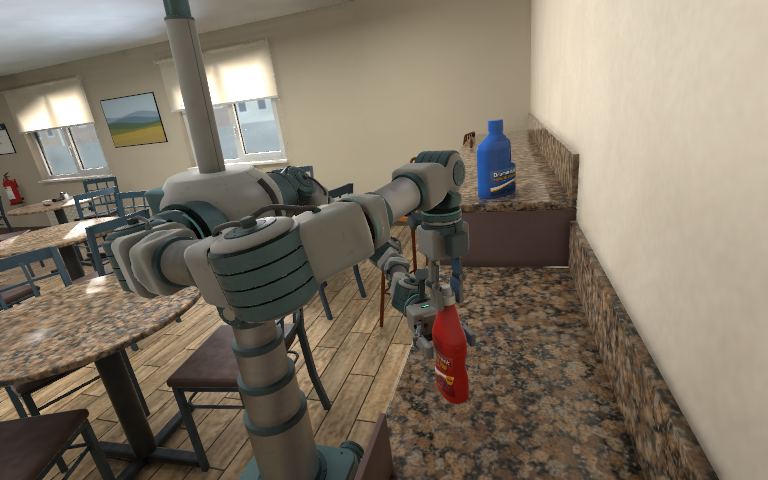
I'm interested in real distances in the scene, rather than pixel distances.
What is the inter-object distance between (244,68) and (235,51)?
20.2 centimetres

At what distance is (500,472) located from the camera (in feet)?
2.251

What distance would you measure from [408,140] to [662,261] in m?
3.771

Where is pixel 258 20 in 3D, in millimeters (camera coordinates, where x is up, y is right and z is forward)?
(2387, -1365, 4202)

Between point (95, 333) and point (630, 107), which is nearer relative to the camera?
point (630, 107)

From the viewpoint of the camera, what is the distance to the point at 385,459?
0.680 meters

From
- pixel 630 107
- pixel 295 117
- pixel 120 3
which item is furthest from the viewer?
pixel 295 117

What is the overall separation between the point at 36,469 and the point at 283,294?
1363 millimetres

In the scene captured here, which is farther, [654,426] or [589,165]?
[589,165]

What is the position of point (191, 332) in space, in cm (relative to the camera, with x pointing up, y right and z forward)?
(-65.8, -137.0, 275.0)

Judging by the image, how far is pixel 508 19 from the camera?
3.567 metres

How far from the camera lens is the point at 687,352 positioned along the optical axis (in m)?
0.531

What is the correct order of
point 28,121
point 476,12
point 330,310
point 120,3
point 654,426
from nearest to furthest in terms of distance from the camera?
point 654,426 < point 330,310 < point 120,3 < point 476,12 < point 28,121

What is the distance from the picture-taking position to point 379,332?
2.468m

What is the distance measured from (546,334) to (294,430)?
0.708m

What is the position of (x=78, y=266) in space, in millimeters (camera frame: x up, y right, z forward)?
(-201, -2316, 2929)

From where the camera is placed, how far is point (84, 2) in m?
3.022

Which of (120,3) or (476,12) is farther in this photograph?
(476,12)

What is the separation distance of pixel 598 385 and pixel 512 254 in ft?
2.194

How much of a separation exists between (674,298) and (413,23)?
3.919m

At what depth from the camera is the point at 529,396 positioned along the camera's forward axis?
2.779ft

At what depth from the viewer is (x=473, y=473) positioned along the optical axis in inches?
27.17

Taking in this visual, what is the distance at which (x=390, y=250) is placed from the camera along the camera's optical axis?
3.679ft
